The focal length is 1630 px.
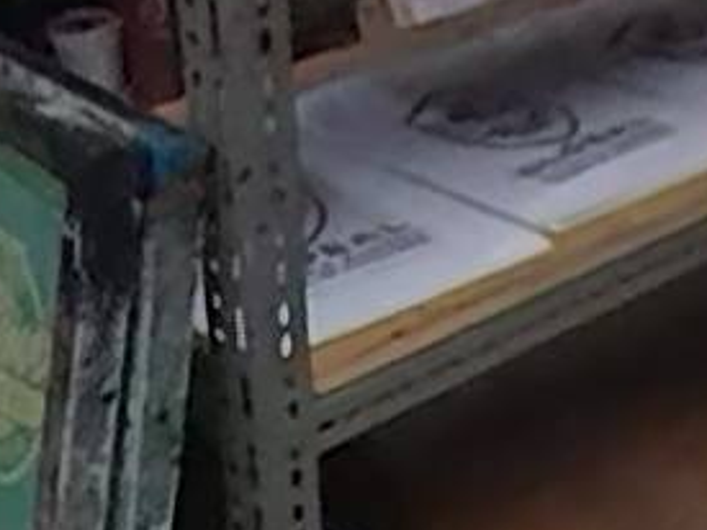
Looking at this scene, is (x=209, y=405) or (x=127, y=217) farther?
(x=209, y=405)

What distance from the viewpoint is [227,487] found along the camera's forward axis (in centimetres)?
106.6

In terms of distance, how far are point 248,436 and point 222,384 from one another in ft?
0.122

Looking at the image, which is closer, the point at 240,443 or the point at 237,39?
the point at 237,39

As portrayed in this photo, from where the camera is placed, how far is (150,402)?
99.5 centimetres

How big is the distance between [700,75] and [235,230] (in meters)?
0.625

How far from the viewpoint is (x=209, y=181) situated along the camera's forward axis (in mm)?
980

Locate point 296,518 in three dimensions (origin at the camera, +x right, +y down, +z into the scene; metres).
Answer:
(-0.037, 0.166, 1.063)

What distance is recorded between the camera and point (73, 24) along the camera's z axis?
2.250 metres

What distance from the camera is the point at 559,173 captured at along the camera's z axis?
1234 mm

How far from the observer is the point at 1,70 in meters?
1.104

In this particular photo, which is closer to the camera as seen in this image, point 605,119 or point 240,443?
point 240,443

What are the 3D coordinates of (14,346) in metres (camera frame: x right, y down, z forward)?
(-0.231, 0.055, 1.106)

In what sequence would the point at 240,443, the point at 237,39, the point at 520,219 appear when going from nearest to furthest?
the point at 237,39
the point at 240,443
the point at 520,219

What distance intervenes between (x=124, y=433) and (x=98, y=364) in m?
0.050

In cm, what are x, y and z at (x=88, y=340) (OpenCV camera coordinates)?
(-15.8, 4.5, 97.1)

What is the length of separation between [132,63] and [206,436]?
1309 millimetres

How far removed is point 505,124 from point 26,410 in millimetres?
453

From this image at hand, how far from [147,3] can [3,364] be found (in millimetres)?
1211

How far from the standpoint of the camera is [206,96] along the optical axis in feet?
3.124

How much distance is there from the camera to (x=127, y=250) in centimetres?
95.3

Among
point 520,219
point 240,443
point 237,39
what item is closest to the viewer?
point 237,39

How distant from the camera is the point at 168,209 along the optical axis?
0.955 meters
